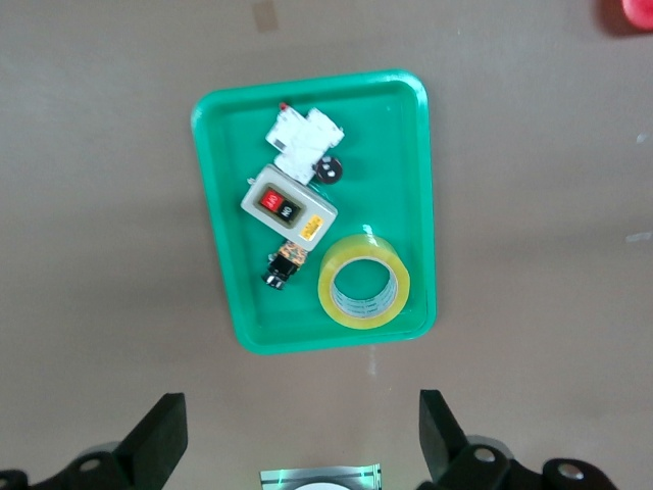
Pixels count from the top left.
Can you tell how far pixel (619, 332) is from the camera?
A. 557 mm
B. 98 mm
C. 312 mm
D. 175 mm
A. 557 mm
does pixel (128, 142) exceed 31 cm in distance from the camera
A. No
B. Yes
B. Yes
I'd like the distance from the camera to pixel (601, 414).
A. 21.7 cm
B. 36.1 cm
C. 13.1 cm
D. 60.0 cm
D. 60.0 cm
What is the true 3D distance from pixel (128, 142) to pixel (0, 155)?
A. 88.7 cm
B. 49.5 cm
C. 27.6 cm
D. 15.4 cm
D. 15.4 cm
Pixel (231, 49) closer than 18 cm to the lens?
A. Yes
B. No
B. No
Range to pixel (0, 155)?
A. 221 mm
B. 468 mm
B. 468 mm
